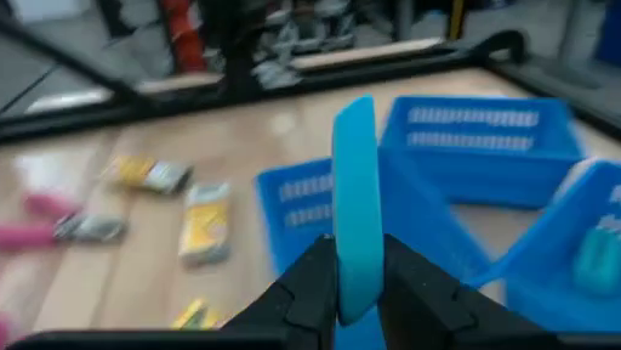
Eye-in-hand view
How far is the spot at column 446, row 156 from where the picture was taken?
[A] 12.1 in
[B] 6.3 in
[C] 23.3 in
A
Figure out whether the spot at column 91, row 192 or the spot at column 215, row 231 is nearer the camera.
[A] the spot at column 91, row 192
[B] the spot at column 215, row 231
B
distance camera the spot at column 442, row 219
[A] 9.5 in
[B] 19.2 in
A
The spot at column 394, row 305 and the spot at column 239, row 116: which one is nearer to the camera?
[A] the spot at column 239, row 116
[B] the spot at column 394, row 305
B
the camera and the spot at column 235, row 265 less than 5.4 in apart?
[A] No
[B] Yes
A
